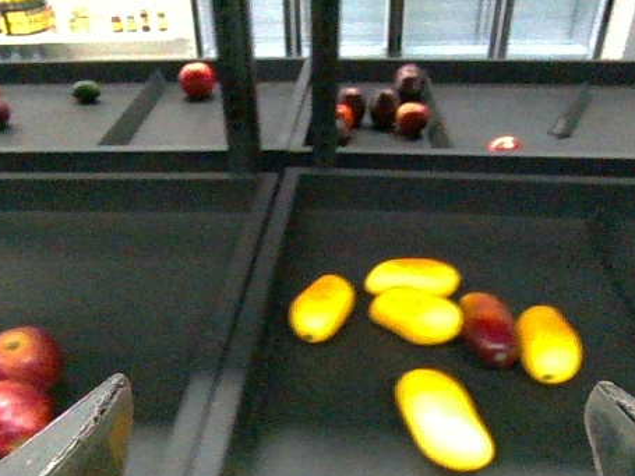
Q: If this photo were printed across a two-page spread, which page would the mango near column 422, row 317 be on, left or right?
A: right
Q: Where would you grab the mango, its right or left side, to pull it out toward the nearest side edge of the image?
A: right
